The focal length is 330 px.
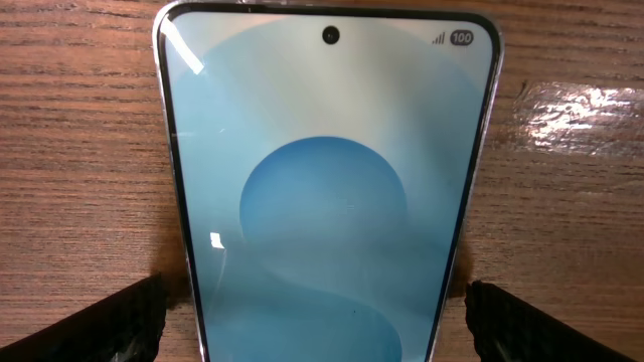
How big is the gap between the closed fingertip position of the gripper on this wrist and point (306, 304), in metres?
0.004

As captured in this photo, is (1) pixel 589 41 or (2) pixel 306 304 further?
(2) pixel 306 304

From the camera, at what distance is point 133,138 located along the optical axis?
7.8cm

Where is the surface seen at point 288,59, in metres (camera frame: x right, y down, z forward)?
(-0.007, -0.026, 0.070)

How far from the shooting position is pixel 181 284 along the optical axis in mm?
95

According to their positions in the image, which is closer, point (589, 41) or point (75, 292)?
point (589, 41)

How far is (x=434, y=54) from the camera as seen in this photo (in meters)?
0.071

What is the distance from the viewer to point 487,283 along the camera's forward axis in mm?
93

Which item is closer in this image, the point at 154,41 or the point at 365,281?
the point at 154,41

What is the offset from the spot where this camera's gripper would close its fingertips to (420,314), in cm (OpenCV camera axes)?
(3.1, 0.7, 0.5)

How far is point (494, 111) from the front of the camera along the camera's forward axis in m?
0.079

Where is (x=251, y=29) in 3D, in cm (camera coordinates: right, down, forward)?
(-1.5, -3.2, 6.8)

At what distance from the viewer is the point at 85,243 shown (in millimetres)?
89

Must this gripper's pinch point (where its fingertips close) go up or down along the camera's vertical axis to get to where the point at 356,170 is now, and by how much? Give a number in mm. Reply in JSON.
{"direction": "up", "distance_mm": 37}

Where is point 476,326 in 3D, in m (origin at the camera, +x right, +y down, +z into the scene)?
(0.045, 0.042, 0.095)

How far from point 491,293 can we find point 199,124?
8.7 cm

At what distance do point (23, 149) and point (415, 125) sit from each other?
0.309ft

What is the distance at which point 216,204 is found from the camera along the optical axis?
8.2 cm

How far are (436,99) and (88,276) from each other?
106 millimetres

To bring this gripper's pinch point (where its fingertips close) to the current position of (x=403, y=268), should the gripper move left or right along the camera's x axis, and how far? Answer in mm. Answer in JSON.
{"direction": "right", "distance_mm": 24}

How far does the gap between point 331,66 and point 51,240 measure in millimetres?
88

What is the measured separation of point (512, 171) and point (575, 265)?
0.041 m

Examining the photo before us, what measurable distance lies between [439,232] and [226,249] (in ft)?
0.190

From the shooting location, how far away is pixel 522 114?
8.0 cm

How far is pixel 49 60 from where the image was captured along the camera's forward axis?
0.232 feet
